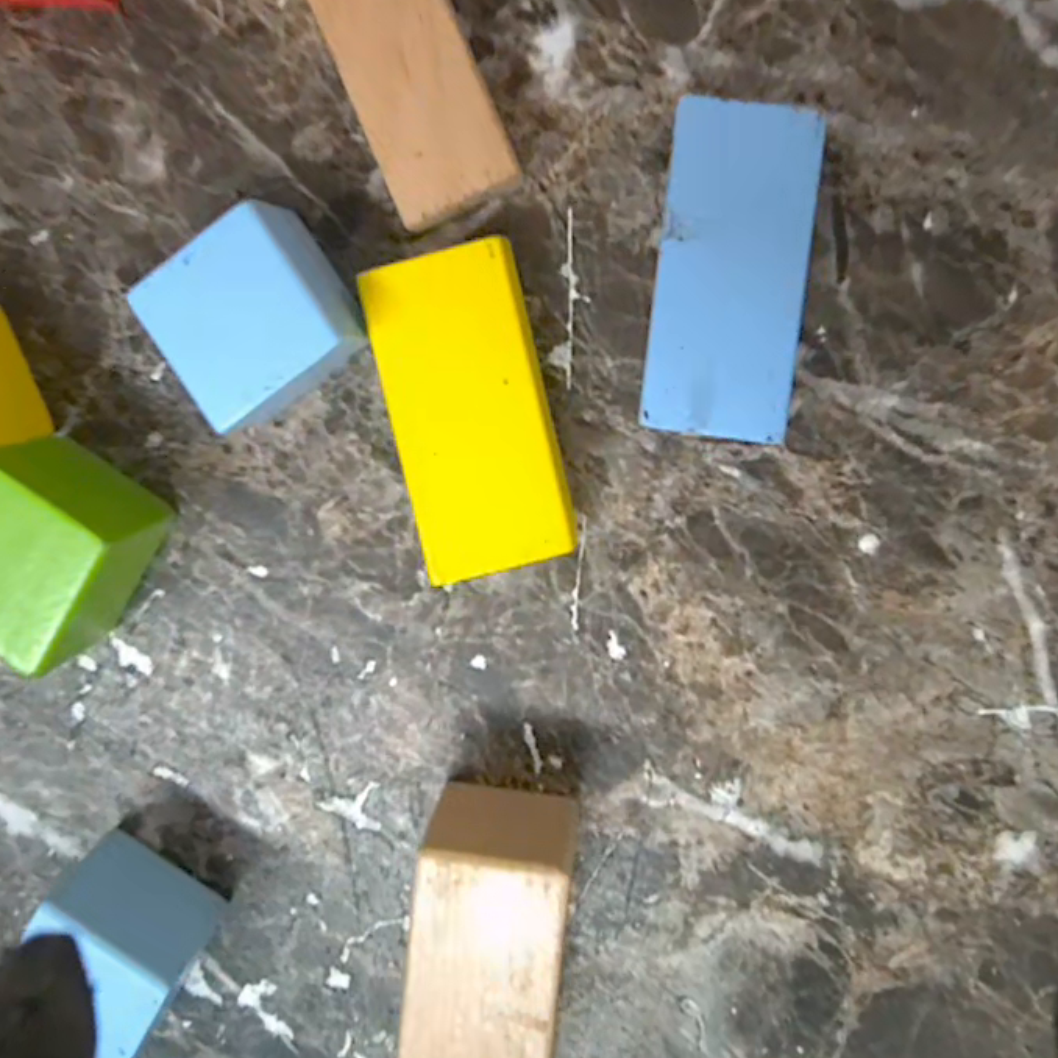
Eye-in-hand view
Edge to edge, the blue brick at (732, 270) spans 29 mm.
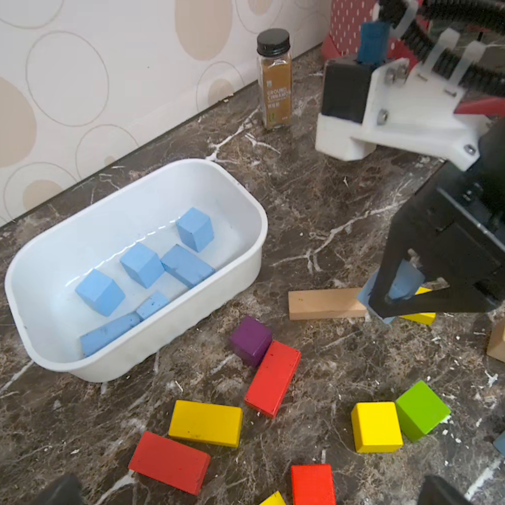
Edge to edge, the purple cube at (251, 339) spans 34 mm.
